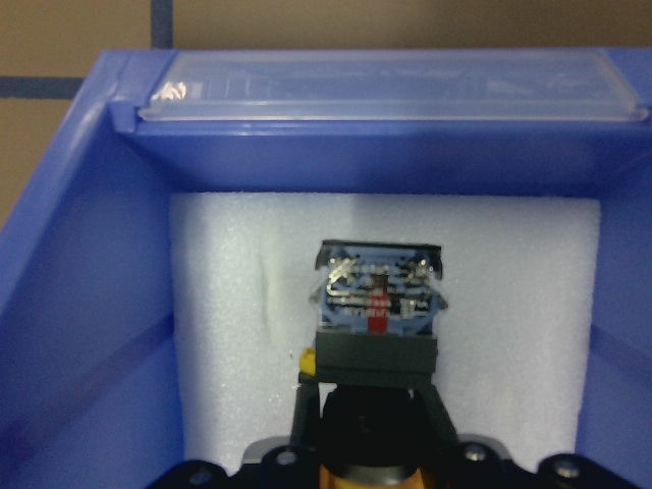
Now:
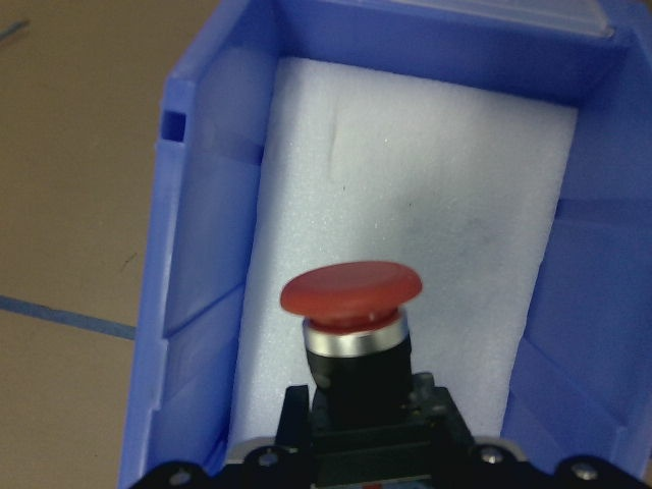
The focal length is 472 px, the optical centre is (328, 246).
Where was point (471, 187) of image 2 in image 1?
[466, 330]
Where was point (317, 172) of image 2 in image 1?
[251, 342]
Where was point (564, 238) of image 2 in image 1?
[612, 396]
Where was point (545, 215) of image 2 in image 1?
[575, 350]
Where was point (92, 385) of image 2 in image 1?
out of view
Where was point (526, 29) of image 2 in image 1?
[511, 126]
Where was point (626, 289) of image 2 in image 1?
out of view
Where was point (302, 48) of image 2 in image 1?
[194, 182]
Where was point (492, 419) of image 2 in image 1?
out of view
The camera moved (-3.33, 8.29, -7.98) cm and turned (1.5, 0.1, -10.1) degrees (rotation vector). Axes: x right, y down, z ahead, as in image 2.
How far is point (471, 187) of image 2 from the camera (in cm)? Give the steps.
Same point in image 1: (466, 330)
Lens distortion: small
Without the rotation = (466, 330) rotated by (-1.5, -0.1, 10.1) degrees = (448, 366)
Shift in y = 366 - 187 = 179 px
Pixels from centre = 366 - 246 = 120 px
Depth = (focal length * move down - pixels from centre * move ahead) / shift = (472 * 8.29 - 120 * (-7.98)) / 179 = (3912.88 - (-957.6)) / 179 = 4870.48 / 179 = 27.2 cm
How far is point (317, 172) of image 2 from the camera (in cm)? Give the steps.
Same point in image 1: (251, 342)
Lens distortion: small
Without the rotation = (251, 342) rotated by (-1.5, -0.1, 10.1) degrees = (233, 340)
Shift in y = 340 - 172 = 168 px
Pixels from centre = 340 - 246 = 94 px
Depth = (focal length * move down - pixels from centre * move ahead) / shift = (472 * 8.29 - 94 * (-7.98)) / 168 = (3912.88 - (-750.12)) / 168 = 4663 / 168 = 27.8 cm
